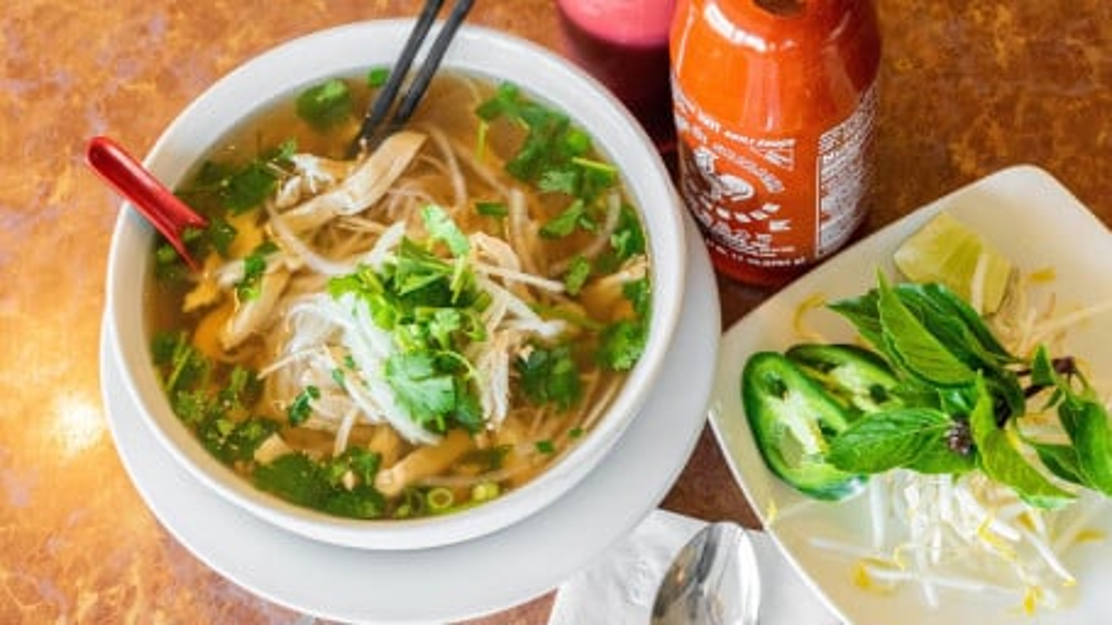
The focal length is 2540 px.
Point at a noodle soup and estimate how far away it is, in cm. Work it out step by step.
Pixel: (399, 301)
Edge pixels: (155, 360), (643, 238)
Span in pixels = sqrt((643 - 155)^2 + (360 - 238)^2) = 503 px
Actual span ≈ 18.0 cm
Distance = focal length * actual span / span in pixels = 2540 * 18.0 / 503 = 90.9 cm
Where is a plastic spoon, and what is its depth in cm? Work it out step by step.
Pixel: (145, 194)
Edge pixels: (89, 140), (196, 262)
Span in pixels = sqrt((196 - 89)^2 + (262 - 140)^2) = 162 px
Actual span ≈ 5.8 cm
Distance = focal length * actual span / span in pixels = 2540 * 5.8 / 162 = 90.9 cm
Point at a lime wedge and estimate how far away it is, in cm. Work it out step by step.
Pixel: (956, 262)
Edge pixels: (907, 238), (1005, 286)
Span in pixels = sqrt((1005 - 907)^2 + (286 - 238)^2) = 109 px
Actual span ≈ 4.0 cm
Distance = focal length * actual span / span in pixels = 2540 * 4.0 / 109 = 93.2 cm
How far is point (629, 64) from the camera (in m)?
0.967
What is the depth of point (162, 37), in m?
1.051
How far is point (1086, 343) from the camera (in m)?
0.938
